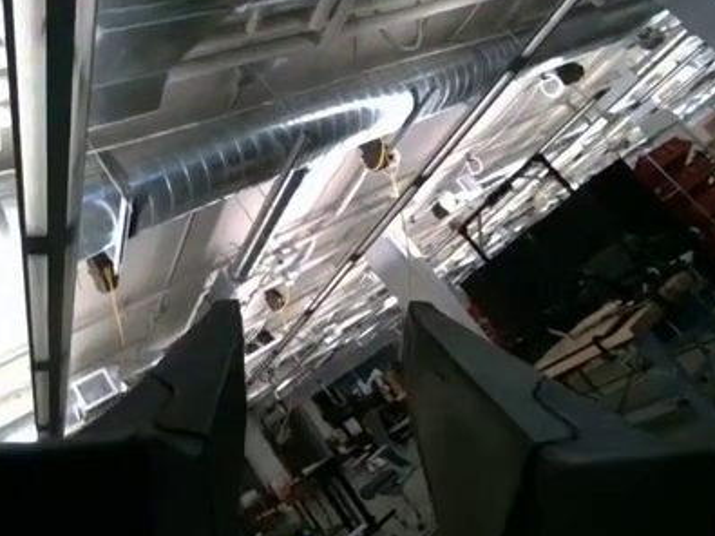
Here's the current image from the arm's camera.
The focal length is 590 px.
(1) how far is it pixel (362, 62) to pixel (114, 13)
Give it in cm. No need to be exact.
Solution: 243 cm.
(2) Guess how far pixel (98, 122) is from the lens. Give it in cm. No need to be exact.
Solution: 186 cm.
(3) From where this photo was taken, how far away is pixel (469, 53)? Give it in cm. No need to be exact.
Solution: 432 cm.
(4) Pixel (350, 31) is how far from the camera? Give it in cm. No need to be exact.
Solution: 342 cm.
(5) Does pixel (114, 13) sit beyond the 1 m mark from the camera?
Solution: Yes.
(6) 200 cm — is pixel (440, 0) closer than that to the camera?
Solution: No.
